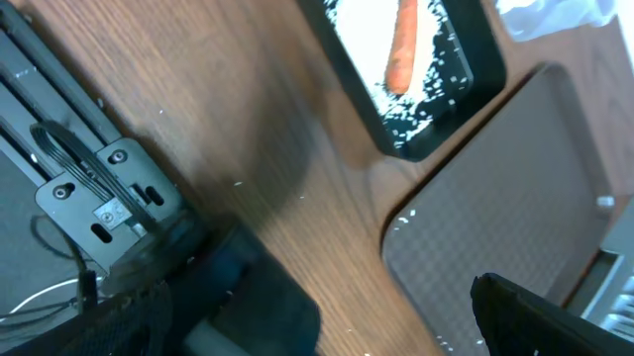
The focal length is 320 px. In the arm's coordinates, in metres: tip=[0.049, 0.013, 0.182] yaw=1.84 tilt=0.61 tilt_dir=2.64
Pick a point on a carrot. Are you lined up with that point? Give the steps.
Carrot: pixel (403, 44)
Where the gripper would land if lowered straight down: (216, 210)
Gap right in the image ~ 0.173 m
Gap up in the image ~ 0.161 m
Image right, in the arm's axes = (cos(yaw), sin(yaw)) = (cos(1.84), sin(1.84)) = (-0.266, 0.964)
Image up, in the arm's axes = (-sin(yaw), cos(yaw)) = (-0.964, -0.266)
Move = gap right * image right + gap up * image up = 0.173 * (-0.266, 0.964) + 0.161 * (-0.964, -0.266) = (-0.201, 0.124) m
New position = tip + move = (0.049, 0.013) + (-0.201, 0.124) = (-0.152, 0.137) m
Distance to move = sqrt((-0.201)**2 + 0.124**2) = 0.236 m
Lined up (within 0.02 m)? 0.236 >= 0.02, so no
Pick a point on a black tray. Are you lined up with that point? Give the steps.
Black tray: pixel (468, 50)
Where the gripper would land if lowered straight down: (216, 210)
Gap right in the image ~ 0.283 m
Gap up in the image ~ 0.179 m
Image right, in the arm's axes = (cos(yaw), sin(yaw)) = (cos(1.84), sin(1.84)) = (-0.266, 0.964)
Image up, in the arm's axes = (-sin(yaw), cos(yaw)) = (-0.964, -0.266)
Move = gap right * image right + gap up * image up = 0.283 * (-0.266, 0.964) + 0.179 * (-0.964, -0.266) = (-0.248, 0.225) m
New position = tip + move = (0.049, 0.013) + (-0.248, 0.225) = (-0.199, 0.238) m
Distance to move = sqrt((-0.248)**2 + 0.225**2) = 0.335 m
Lined up (within 0.02 m)? 0.335 >= 0.02, so no
